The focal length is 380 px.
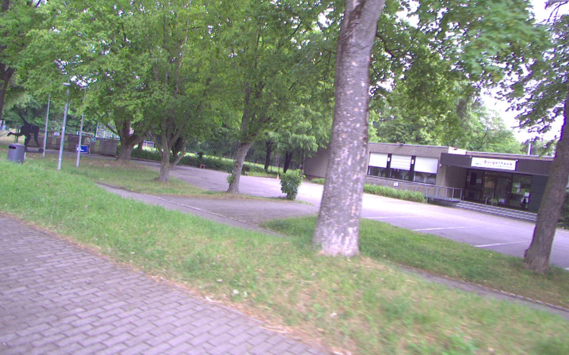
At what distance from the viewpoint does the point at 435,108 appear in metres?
10.2

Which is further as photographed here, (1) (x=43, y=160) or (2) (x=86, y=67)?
(1) (x=43, y=160)

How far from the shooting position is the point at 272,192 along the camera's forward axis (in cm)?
2432

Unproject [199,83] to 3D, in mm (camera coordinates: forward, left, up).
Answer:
(16421, 3569, 3839)

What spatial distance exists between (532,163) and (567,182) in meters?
16.4

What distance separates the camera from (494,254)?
36.3 feet

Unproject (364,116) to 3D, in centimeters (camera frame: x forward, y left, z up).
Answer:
(542, -115, 84)

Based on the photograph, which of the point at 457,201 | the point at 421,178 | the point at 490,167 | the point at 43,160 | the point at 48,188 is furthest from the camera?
the point at 421,178

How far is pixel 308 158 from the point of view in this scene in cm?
4042

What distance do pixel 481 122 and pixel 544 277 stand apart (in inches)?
2738

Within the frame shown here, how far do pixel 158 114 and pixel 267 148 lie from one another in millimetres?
29265

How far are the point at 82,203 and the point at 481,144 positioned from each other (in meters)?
79.7

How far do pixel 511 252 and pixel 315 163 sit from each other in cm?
3065

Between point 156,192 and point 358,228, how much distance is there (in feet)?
39.7

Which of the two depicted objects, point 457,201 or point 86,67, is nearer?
point 86,67

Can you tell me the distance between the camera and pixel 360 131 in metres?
5.39

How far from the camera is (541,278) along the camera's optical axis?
9.14 meters

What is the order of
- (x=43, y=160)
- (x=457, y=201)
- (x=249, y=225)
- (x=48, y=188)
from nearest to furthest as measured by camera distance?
(x=48, y=188) → (x=249, y=225) → (x=43, y=160) → (x=457, y=201)

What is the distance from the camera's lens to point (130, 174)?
21.9 meters

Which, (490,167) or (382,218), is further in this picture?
(490,167)

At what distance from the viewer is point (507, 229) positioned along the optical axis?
18.0 m

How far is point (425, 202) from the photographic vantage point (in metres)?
28.3

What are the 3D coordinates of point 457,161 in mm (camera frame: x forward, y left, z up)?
(27515, -12709, 1155)
